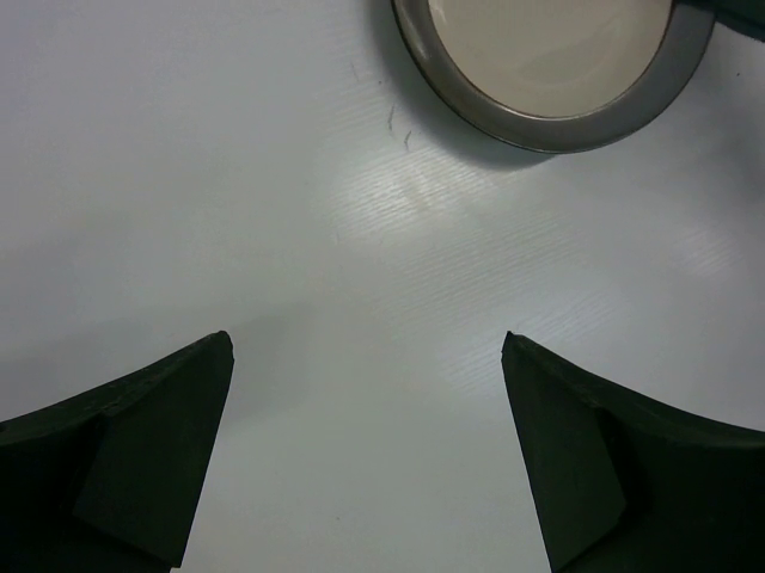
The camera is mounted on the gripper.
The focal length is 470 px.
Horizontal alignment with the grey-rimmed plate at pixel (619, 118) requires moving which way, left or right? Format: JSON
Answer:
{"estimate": "right"}
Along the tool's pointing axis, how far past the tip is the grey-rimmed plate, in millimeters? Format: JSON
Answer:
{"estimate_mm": 227}
